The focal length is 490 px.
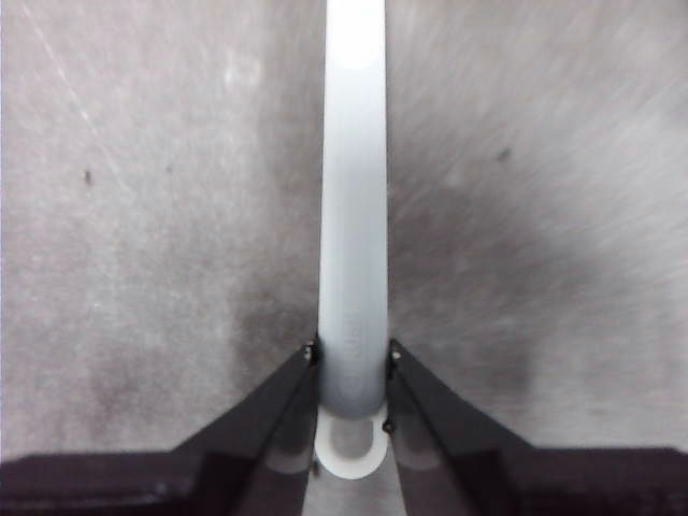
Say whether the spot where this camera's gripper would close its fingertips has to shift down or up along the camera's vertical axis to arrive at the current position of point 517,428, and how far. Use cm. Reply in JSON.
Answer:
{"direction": "down", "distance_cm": 2.2}

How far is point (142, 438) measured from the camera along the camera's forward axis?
14.3 centimetres

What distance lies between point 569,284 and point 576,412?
38 mm

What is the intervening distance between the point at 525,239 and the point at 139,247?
0.407 ft

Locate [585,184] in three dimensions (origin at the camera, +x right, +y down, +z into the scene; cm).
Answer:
(7.7, -2.5, 16.2)

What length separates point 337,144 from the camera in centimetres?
13.1

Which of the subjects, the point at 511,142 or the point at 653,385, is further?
the point at 511,142

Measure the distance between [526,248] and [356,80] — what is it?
0.07 metres

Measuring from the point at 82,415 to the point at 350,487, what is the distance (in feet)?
0.27

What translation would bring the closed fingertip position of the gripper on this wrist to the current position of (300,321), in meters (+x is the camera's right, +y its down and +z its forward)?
(-0.016, -0.007, 0.018)

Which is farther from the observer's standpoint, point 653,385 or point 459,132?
point 459,132

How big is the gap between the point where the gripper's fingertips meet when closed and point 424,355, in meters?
0.03

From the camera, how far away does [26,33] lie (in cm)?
18.1

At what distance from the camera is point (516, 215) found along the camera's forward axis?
15.9 centimetres

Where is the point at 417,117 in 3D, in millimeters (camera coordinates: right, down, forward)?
(23, -49, 169)

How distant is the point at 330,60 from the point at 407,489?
114 millimetres

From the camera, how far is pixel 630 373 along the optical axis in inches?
5.72

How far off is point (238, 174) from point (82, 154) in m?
0.05

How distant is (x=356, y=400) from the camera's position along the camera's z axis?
116 mm

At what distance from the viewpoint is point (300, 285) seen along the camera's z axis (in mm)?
154

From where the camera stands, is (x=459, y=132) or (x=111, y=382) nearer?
(x=111, y=382)

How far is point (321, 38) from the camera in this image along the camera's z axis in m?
0.18

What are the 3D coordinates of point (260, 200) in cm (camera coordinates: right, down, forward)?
(-3.0, -1.9, 16.2)

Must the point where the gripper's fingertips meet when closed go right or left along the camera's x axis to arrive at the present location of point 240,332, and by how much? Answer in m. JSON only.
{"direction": "left", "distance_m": 0.034}

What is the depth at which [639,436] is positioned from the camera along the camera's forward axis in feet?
0.46
